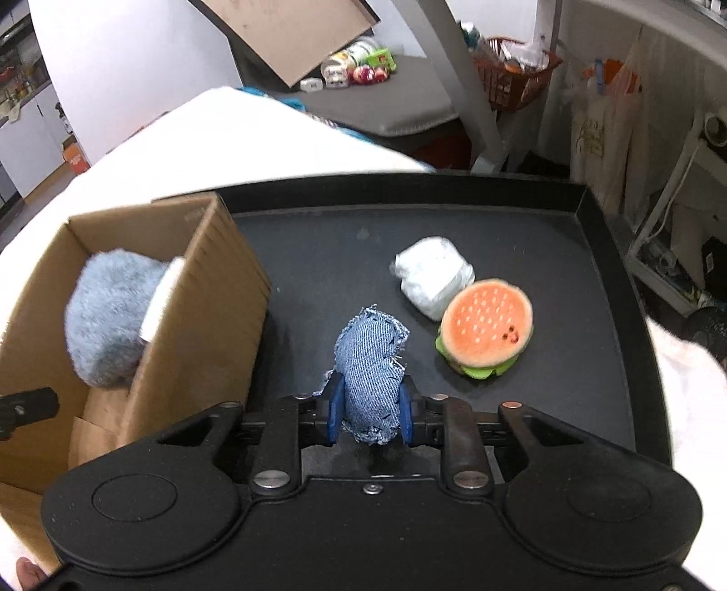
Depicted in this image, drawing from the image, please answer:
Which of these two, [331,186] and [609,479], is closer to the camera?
[609,479]

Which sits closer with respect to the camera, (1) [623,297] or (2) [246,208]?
(1) [623,297]

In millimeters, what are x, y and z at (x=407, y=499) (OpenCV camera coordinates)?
(6, 35, 52)

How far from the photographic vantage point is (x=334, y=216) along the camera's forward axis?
0.25 m

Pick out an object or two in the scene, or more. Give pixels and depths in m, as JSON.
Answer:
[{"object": "plush burger", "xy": [485, 332], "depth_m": 0.161}, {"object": "denim pouch", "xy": [370, 359], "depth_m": 0.126}]

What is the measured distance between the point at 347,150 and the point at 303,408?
0.903ft

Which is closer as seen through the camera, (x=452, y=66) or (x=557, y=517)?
(x=557, y=517)

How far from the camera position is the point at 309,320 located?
0.679 feet

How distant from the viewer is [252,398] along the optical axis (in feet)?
0.59

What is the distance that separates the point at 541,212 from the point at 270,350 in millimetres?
224

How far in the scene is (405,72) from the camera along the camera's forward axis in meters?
0.56

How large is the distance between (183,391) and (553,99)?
0.72 meters

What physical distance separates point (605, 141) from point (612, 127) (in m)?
0.03

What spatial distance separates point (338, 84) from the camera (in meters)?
0.52

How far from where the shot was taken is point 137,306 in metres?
0.14

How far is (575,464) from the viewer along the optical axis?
0.05m

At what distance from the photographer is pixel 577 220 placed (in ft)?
0.76

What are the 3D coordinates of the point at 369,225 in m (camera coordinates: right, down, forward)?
(-0.002, -0.055, 0.245)
